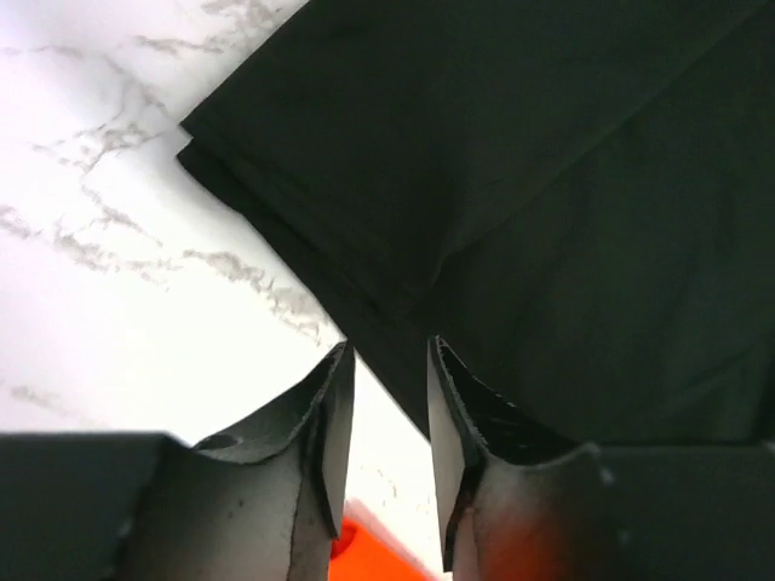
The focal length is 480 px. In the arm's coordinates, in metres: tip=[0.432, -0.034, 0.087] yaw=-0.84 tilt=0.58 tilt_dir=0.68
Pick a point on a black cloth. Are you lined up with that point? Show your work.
Black cloth: pixel (530, 182)
Spot straight below the gripper: (386, 290)
Error right in the picture ≈ 0.063 m
Error up in the picture ≈ 0.047 m
Picture right, in the arm's axes = (cos(yaw), sin(yaw)) = (cos(-0.84), sin(-0.84)) = (0.667, -0.745)
Picture up, in the arm's axes = (-sin(yaw), cos(yaw)) = (0.745, 0.667)
Move = error right × picture right + error up × picture up = 0.063 × (0.667, -0.745) + 0.047 × (0.745, 0.667) = (0.077, -0.016) m
Goal = tip + move = (0.432, -0.034) + (0.077, -0.016) = (0.509, -0.050) m
Length of the move = √(0.077² + (-0.016)²) = 0.079 m
Lined up (within 0.02 m)? 0.079 ≥ 0.02, so no
